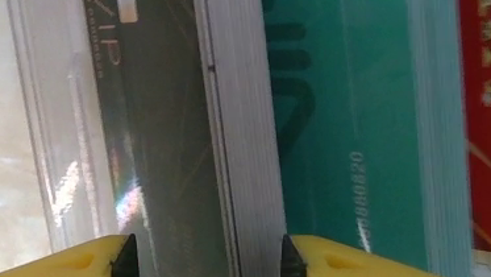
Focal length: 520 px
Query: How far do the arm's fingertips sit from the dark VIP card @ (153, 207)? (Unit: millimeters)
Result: roughly 16 millimeters
